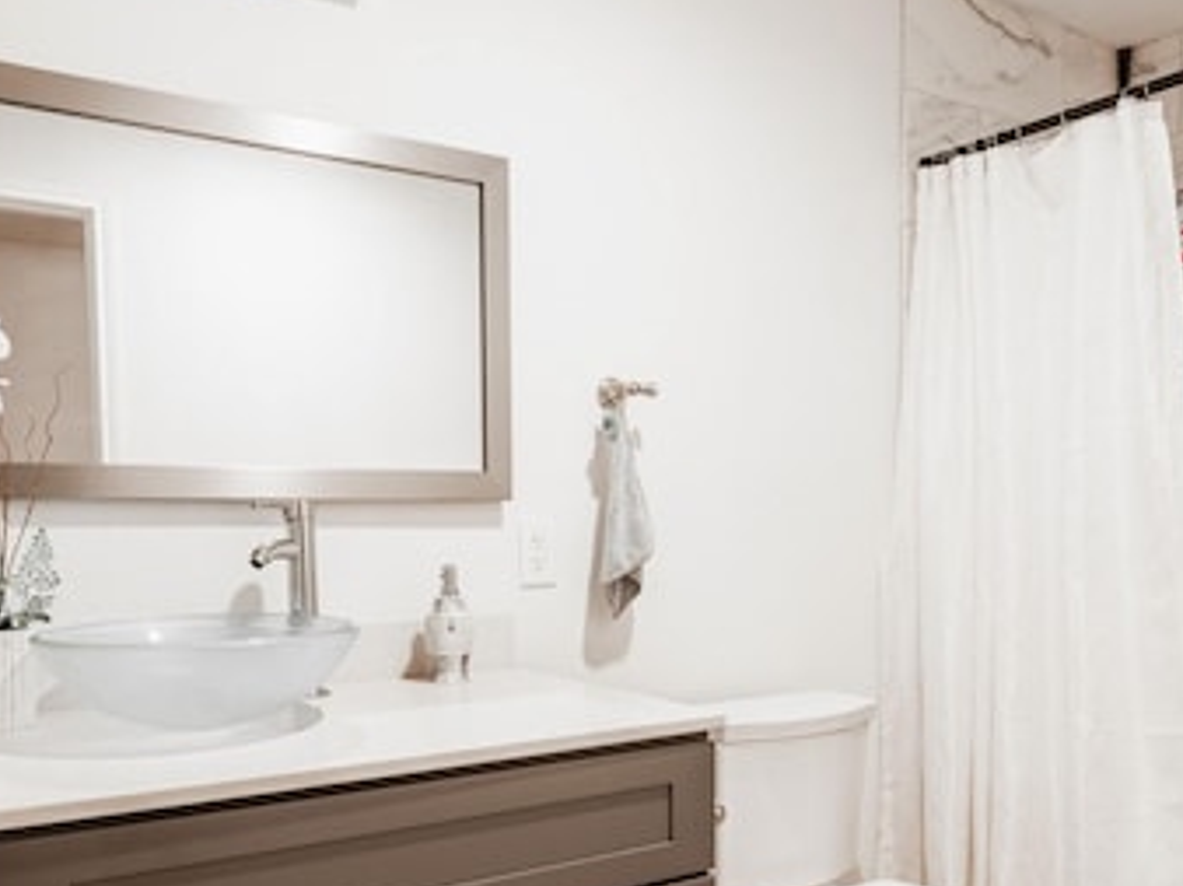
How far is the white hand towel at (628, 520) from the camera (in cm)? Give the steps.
Edges: (625, 399), (625, 612)
Actual span: about 39.7 cm
Span in pixels = 612 - 399 = 213 px
Focal length: about 980 px
Depth = focal length * actual span / span in pixels = 980 * 39.7 / 213 = 182.7 cm
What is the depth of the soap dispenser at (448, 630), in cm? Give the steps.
Edges: (449, 563), (448, 682)
Actual span: about 19.7 cm
Span in pixels = sqrt((449 - 448)^2 + (682 - 563)^2) = 119 px
Depth = focal length * actual span / span in pixels = 980 * 19.7 / 119 = 162.2 cm
